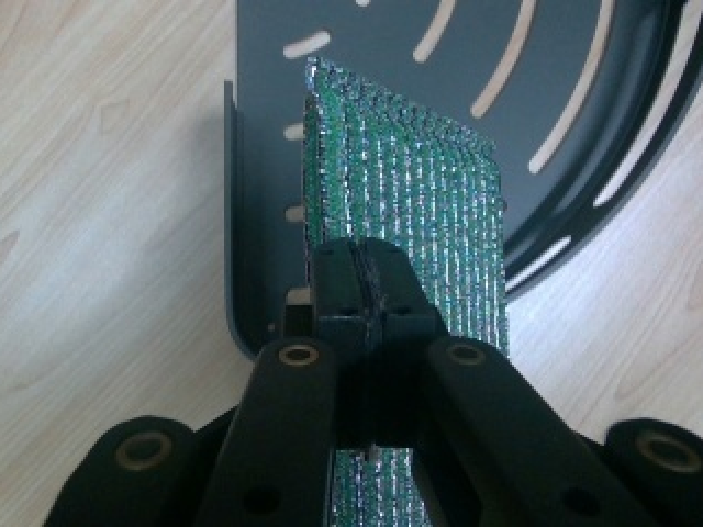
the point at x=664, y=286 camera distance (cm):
25.6
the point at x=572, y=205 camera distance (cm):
24.8
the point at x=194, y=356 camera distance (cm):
22.7
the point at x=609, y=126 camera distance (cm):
25.4
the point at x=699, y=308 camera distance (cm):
25.8
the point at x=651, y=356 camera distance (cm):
25.4
